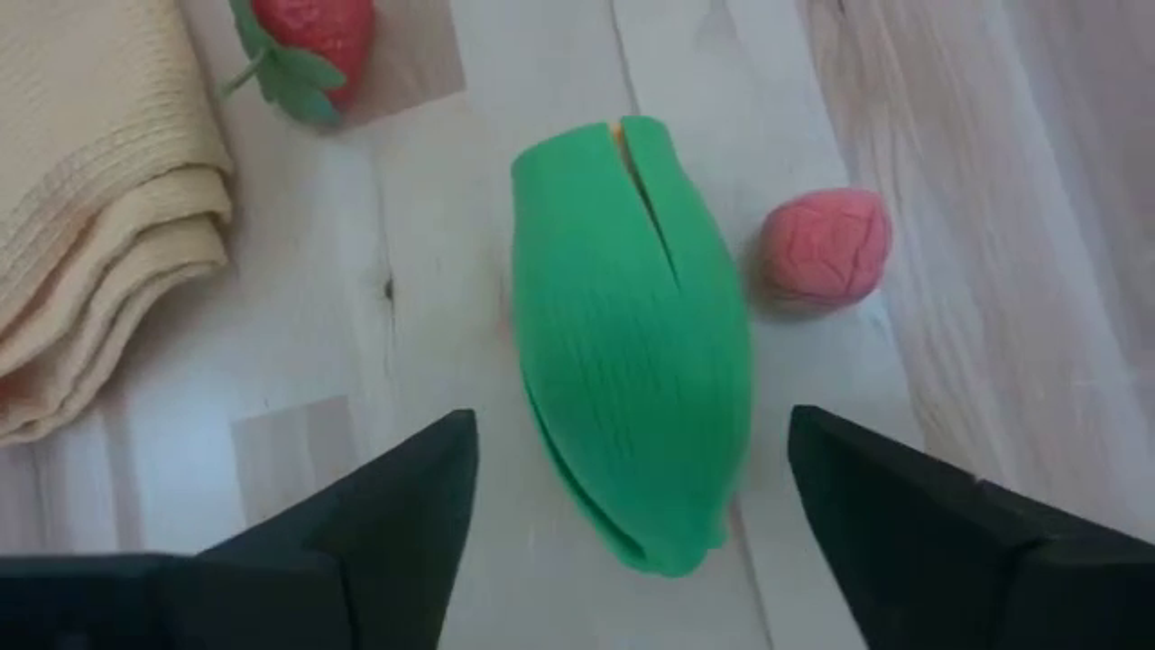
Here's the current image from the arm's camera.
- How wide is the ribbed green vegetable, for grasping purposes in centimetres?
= 4.3
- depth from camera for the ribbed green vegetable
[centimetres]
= 10.4
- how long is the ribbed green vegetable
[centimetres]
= 9.0
